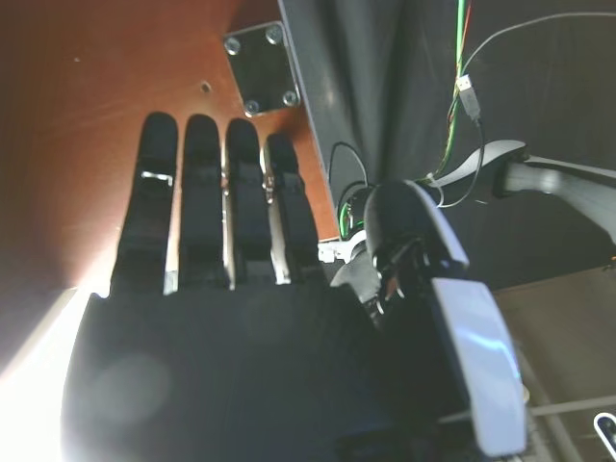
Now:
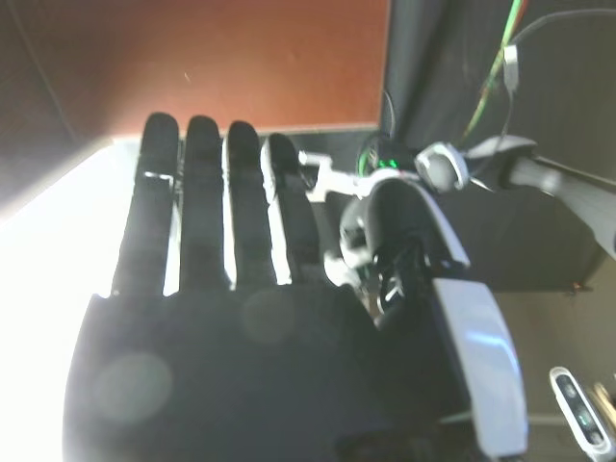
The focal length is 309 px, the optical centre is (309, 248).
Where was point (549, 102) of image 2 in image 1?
[531, 85]
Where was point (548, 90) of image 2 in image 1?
[527, 74]
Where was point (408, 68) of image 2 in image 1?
[376, 92]
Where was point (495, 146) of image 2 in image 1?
[478, 161]
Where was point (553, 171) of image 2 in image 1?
[550, 171]
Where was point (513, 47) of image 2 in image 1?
[465, 77]
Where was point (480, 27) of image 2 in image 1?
[439, 33]
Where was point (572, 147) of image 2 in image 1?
[569, 122]
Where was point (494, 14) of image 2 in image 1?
[449, 18]
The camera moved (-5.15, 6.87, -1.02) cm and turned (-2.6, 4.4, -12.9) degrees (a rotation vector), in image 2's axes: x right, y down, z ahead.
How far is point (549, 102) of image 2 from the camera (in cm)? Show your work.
Match in image 1: (531, 85)
Lens distortion: too large to triangulate
Estimated depth ≈ 74.0 cm
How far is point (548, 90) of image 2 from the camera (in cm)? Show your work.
Match in image 1: (527, 74)
Lens distortion: too large to triangulate
Estimated depth ≈ 72.4 cm
